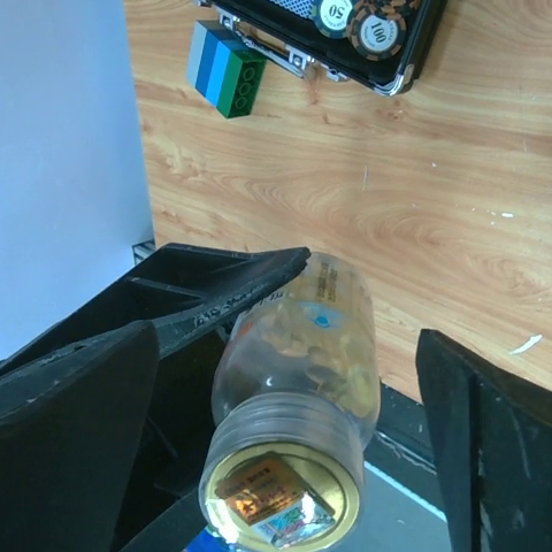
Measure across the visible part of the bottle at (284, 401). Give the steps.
Actual size ≈ 4.7 cm
Edges: (213, 392), (377, 414)
Apparent size = √((377 − 213)² + (414 − 392)²) = 165 px
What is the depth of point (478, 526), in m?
0.094
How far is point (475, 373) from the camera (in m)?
0.099
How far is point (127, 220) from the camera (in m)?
0.787
